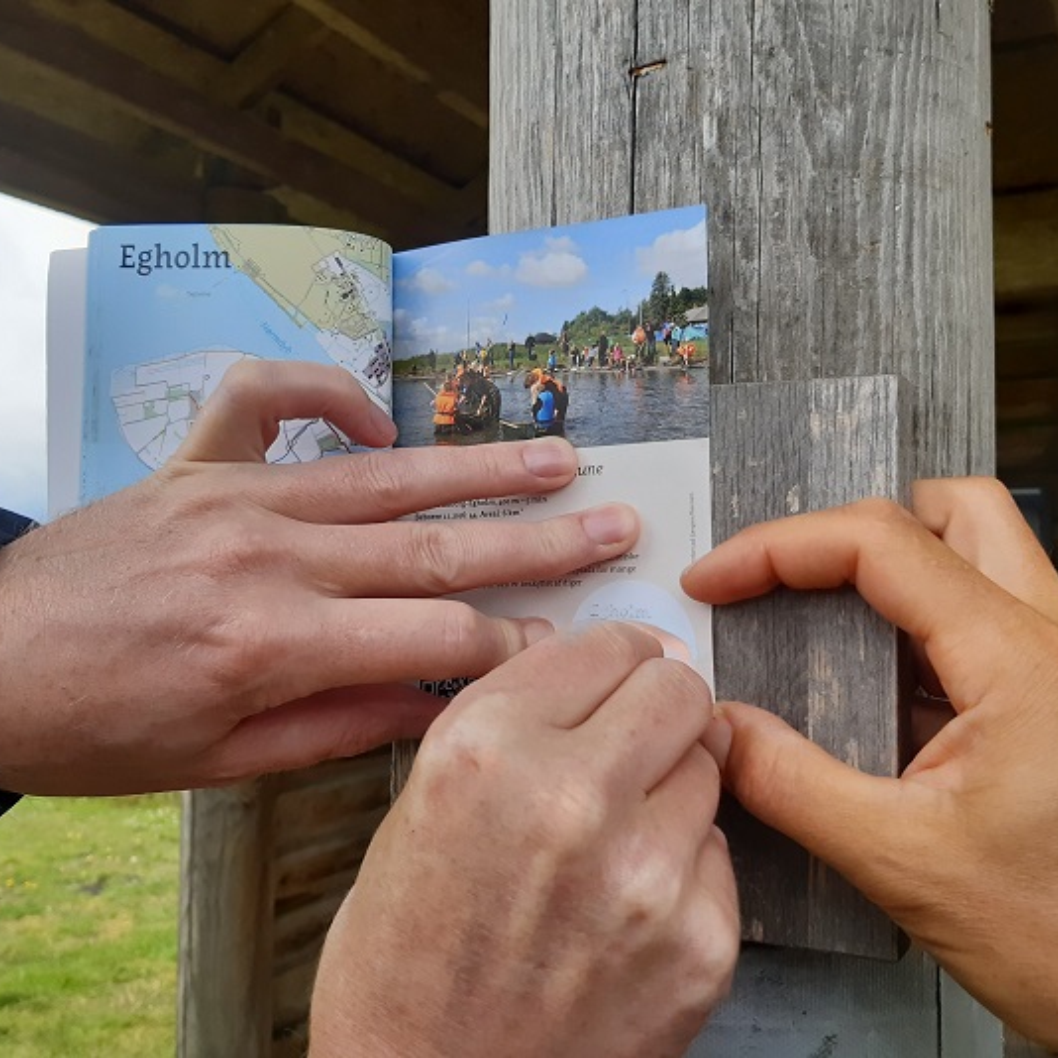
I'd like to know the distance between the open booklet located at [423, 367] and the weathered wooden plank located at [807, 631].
0.130 meters
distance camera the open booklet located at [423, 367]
0.423 meters
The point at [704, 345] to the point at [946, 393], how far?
0.068 meters
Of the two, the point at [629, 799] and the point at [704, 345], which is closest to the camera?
the point at [629, 799]
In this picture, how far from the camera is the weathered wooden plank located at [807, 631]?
0.383 meters
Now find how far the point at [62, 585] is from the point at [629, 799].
0.176 meters
